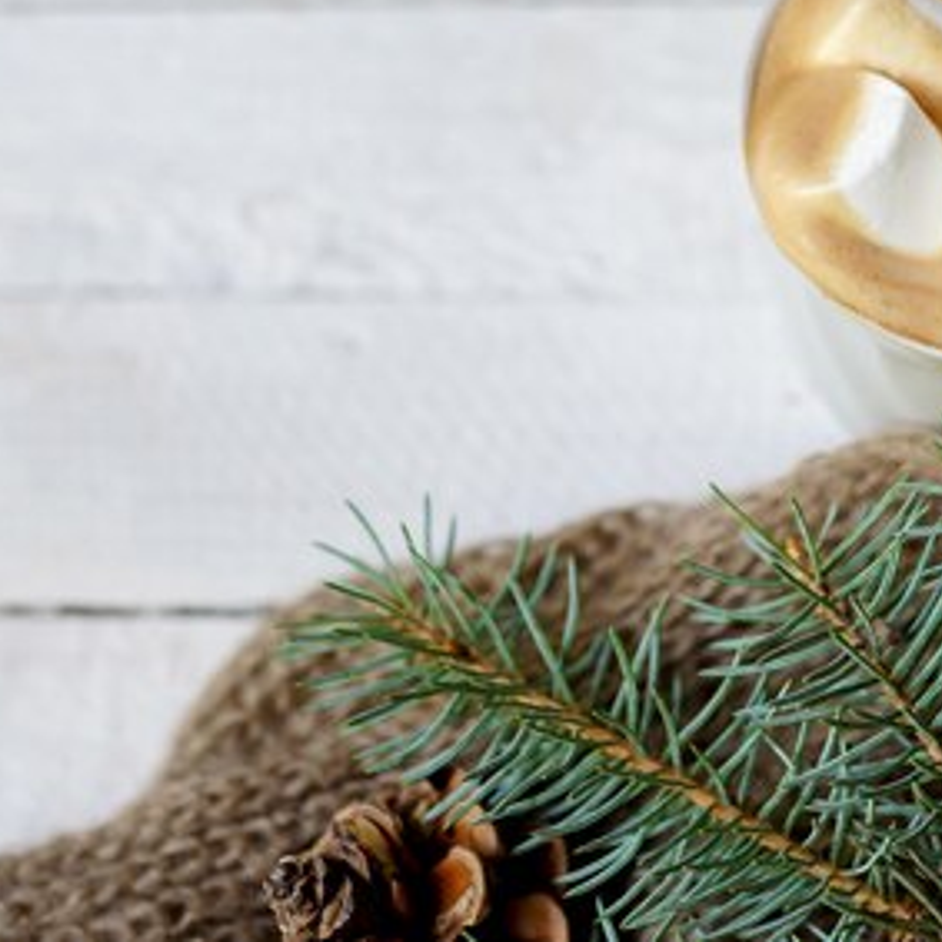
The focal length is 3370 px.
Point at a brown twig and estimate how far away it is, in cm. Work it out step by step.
Pixel: (664, 773)
Endpoints: (384, 614), (930, 933)
Size in pixels = √((930 − 384)² + (933 − 614)²) = 632 px
Real size ≈ 8.9 cm
Distance from the camera = focal length × real size / size in pixels = 3370 × 8.9 / 632 = 47.5 cm
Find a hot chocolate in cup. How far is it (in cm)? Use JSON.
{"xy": [927, 321], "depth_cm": 51.9}
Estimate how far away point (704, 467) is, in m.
0.604
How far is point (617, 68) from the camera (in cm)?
64.1
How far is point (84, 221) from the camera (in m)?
0.630
